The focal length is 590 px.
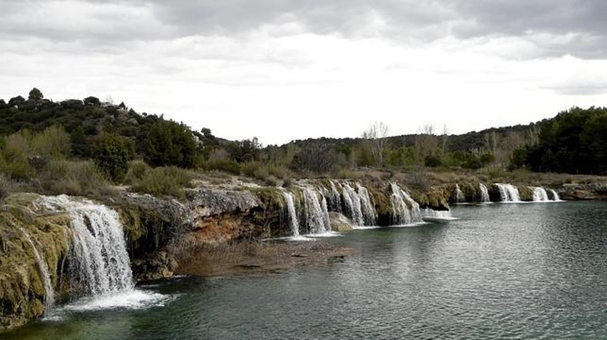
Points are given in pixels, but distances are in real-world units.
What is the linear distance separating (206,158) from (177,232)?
81.2ft

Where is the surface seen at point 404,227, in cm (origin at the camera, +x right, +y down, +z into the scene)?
(656, 371, 3819)

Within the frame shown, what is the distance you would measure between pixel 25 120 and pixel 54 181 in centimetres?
4877

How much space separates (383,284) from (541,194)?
4868 centimetres

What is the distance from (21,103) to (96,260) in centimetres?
6673

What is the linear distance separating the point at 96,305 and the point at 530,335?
481 inches

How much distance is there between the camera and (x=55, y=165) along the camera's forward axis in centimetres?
2588

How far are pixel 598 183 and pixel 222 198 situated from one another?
52.6m

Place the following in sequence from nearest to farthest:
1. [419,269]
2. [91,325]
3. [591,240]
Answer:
[91,325]
[419,269]
[591,240]

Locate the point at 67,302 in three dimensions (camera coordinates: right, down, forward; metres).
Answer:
(-7.09, 3.97, 17.64)

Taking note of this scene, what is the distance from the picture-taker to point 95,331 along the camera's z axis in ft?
49.6

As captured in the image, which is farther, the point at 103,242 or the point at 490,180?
the point at 490,180

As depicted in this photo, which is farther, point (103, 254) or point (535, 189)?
point (535, 189)

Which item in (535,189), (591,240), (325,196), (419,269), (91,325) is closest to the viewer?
(91,325)

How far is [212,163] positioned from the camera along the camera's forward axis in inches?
1601

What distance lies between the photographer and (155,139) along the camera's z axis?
130ft

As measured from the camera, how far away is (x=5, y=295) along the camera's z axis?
14375mm

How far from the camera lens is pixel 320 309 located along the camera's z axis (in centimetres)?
1736

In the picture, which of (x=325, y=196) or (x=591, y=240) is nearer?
(x=591, y=240)

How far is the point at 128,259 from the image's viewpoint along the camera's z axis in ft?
65.6

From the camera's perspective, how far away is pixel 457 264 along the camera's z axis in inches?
960

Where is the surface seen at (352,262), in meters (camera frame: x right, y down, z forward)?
(2.05, 3.85, 24.44)

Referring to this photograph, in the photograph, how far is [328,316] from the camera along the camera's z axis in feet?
54.7
